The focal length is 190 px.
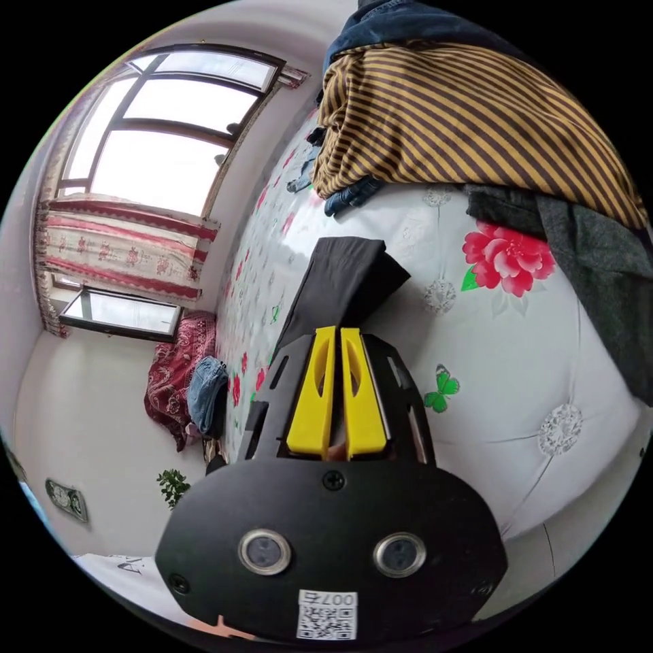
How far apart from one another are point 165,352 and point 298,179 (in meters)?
1.991

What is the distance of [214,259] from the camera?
167.0cm

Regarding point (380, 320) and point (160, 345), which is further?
point (160, 345)

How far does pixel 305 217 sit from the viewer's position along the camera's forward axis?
1.486 feet

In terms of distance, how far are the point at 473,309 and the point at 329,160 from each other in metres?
0.319

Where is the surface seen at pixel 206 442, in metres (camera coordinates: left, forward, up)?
(0.992, 1.228, -0.885)

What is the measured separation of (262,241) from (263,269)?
0.221 metres

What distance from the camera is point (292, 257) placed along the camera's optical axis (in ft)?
1.524

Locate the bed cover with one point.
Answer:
(517, 381)

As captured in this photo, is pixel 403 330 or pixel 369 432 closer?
pixel 369 432

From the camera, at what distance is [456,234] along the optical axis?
15.3 centimetres

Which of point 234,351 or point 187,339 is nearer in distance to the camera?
point 234,351

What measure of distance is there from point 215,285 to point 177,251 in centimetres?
56.4

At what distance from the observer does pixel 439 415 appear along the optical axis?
147 mm

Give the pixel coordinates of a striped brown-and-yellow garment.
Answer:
[462,115]

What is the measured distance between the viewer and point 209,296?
6.256ft

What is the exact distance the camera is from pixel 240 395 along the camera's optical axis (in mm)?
698

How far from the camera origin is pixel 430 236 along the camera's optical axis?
177 millimetres

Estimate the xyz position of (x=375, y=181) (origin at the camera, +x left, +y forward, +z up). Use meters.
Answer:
(-0.071, 0.231, 0.229)
